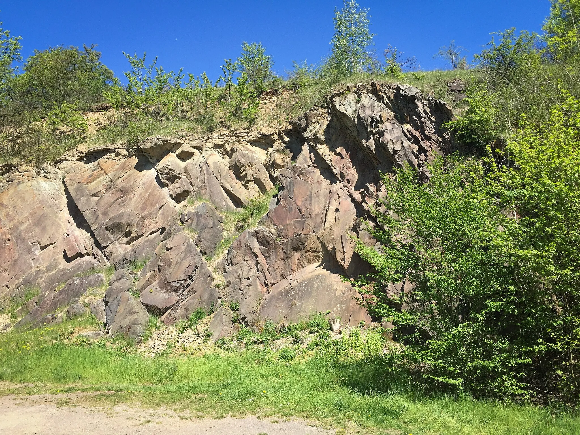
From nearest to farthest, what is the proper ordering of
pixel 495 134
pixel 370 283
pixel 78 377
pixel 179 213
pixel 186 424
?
pixel 186 424, pixel 370 283, pixel 78 377, pixel 495 134, pixel 179 213

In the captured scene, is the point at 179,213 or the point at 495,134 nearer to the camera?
the point at 495,134

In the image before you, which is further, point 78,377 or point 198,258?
point 198,258

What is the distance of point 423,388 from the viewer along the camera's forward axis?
7594 millimetres

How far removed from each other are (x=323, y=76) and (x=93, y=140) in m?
14.4

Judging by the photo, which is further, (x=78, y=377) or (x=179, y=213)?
(x=179, y=213)

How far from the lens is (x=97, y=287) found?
1661cm

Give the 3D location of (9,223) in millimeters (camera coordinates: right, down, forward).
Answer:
(-14697, 319, 19062)

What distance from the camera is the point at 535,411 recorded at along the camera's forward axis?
6.27 m

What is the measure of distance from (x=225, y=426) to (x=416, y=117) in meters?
13.3

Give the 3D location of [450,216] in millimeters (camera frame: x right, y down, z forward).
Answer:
(3326, -15, 7551)

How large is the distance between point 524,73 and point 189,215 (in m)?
16.1

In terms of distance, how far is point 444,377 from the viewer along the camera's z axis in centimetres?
689

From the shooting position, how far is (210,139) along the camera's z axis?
2003 cm

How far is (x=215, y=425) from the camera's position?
6629mm

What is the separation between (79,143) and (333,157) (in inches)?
603

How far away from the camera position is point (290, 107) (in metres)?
20.8

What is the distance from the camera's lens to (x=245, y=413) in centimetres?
723

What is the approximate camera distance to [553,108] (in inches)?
393

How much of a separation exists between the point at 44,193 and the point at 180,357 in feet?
45.3

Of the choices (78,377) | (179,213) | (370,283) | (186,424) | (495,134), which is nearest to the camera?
(186,424)

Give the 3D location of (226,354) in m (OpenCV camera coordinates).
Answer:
(-2.15, 4.62, 12.28)

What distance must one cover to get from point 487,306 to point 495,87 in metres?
13.9
